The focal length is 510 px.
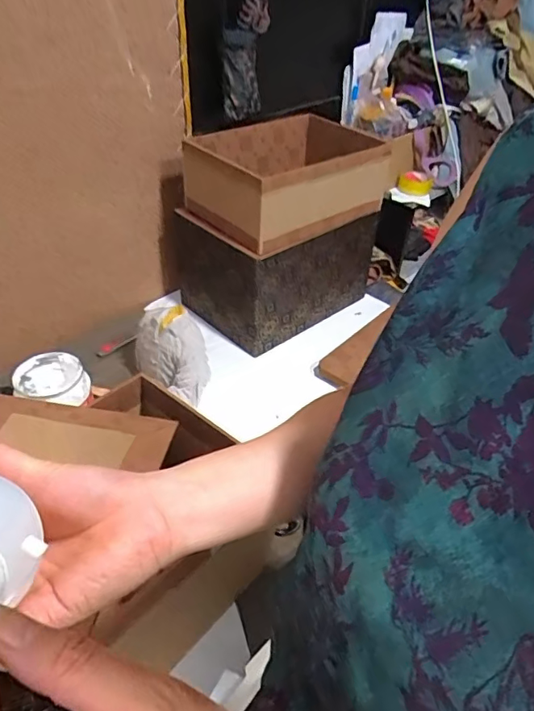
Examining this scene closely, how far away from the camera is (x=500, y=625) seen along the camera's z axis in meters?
0.18

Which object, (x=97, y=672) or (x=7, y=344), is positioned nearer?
(x=97, y=672)

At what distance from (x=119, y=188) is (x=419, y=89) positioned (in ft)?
3.95

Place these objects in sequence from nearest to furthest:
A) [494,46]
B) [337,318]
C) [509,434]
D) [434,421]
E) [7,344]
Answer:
[509,434] < [434,421] < [7,344] < [337,318] < [494,46]

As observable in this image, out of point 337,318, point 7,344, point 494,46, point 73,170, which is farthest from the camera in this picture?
point 494,46

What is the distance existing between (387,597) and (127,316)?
1111 mm

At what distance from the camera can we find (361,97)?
1639mm

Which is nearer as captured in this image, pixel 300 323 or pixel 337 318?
pixel 300 323

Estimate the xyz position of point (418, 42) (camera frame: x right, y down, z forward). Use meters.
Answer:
(0.524, -1.085, 1.779)

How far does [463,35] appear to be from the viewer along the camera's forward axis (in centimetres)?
175.5

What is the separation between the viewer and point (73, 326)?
3.819ft

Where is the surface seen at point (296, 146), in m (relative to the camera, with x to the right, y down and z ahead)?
(0.071, -0.505, 1.239)

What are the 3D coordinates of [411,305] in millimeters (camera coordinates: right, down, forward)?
(77, -27, 272)

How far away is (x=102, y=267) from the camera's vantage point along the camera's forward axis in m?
1.14

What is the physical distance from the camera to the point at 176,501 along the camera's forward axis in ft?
0.99

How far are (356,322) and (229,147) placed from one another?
1.620 ft

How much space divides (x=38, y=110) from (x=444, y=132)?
1340 mm

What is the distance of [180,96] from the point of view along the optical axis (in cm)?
109.2

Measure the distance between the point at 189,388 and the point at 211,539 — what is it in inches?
23.87

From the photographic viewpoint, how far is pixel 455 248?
0.26 m

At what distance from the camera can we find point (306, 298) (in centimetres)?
109.1

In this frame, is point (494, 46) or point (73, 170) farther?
point (494, 46)

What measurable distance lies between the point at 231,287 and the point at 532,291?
36.82 inches
